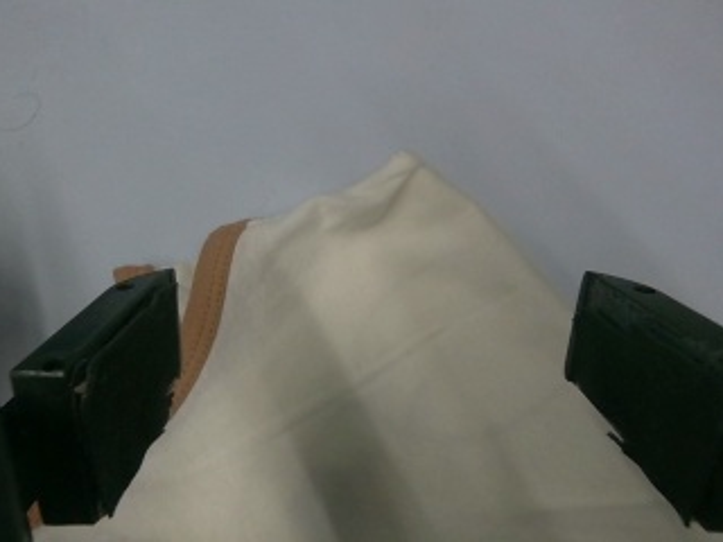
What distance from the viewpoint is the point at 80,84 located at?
20.1cm

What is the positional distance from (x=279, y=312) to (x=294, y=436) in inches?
1.49

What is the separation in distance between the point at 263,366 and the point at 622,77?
0.17 m

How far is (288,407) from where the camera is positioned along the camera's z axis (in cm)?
14.0

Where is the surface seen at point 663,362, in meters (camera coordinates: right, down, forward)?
(0.044, 0.014, 0.075)

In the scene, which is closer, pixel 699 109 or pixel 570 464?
pixel 570 464

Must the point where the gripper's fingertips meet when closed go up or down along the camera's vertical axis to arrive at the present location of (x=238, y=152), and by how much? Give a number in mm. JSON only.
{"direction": "up", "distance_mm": 51}

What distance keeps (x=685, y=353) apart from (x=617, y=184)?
0.12m

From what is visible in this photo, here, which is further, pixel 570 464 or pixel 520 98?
pixel 520 98

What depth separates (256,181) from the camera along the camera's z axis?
17.6 centimetres

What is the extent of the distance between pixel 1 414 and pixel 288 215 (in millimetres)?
117

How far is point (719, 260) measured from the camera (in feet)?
0.52

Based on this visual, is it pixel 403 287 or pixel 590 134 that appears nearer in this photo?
pixel 403 287

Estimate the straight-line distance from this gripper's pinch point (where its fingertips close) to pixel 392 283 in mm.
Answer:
45

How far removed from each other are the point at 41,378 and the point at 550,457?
0.402 feet

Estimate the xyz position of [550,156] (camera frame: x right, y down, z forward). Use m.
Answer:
(0.066, -0.040, 0.179)

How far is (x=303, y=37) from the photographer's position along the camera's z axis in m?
0.21

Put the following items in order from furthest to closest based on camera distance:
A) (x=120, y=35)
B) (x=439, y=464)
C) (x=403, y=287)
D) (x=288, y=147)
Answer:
(x=120, y=35) → (x=288, y=147) → (x=403, y=287) → (x=439, y=464)

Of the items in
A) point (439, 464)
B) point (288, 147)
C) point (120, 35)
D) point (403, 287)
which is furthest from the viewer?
point (120, 35)

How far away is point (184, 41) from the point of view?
0.21 m

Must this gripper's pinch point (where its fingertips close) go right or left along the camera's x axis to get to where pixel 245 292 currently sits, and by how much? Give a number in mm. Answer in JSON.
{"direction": "left", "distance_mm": 38}

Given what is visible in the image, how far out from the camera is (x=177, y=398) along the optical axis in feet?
0.46

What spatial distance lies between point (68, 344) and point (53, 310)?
108 mm

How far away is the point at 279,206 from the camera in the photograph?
171 millimetres

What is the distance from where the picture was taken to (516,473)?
0.13 m

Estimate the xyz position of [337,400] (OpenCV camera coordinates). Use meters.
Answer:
(-0.007, 0.037, 0.141)

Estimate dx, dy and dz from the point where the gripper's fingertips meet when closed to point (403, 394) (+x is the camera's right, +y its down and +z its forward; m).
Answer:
(0.011, 0.029, 0.029)
